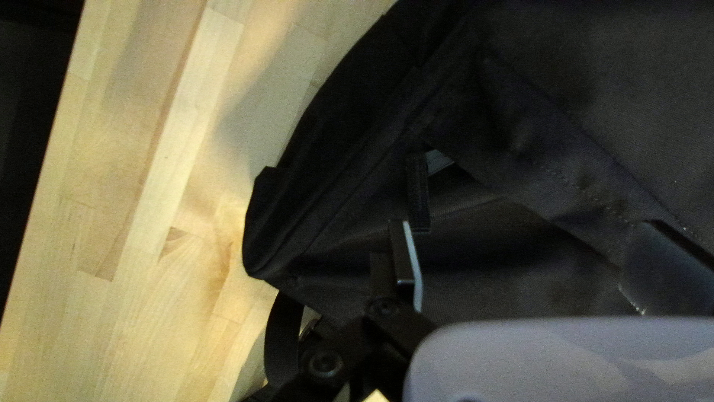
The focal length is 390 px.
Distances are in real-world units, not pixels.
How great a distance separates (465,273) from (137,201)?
262 millimetres

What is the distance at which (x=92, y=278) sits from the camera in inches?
13.11

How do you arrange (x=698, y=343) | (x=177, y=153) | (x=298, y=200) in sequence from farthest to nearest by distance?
(x=177, y=153), (x=298, y=200), (x=698, y=343)

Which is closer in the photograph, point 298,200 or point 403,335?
point 403,335

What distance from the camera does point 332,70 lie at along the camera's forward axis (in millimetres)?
296

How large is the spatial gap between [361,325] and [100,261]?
31.1cm

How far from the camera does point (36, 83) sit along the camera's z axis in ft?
1.480

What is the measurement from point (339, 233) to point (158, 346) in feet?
0.737

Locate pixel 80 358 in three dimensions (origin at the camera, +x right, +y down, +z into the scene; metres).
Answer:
(-0.249, 0.136, 0.355)

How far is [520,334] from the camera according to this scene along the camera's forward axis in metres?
0.077

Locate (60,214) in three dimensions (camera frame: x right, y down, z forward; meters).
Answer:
(-0.238, 0.004, 0.316)

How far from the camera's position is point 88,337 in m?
0.349

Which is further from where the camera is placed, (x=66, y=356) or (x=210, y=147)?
(x=66, y=356)

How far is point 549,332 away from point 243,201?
10.98 inches

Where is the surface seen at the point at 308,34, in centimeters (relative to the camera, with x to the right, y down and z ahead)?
(-3.4, -12.9, 28.8)

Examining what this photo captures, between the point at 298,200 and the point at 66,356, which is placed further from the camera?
the point at 66,356

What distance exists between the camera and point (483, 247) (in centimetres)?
26.6

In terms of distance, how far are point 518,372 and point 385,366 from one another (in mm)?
41

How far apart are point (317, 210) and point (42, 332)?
0.954 ft

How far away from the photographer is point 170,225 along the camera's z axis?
324 mm

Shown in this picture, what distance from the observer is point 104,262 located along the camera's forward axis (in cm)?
33.0

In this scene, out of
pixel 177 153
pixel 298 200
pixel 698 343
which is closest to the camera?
pixel 698 343

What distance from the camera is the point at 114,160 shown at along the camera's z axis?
306 millimetres
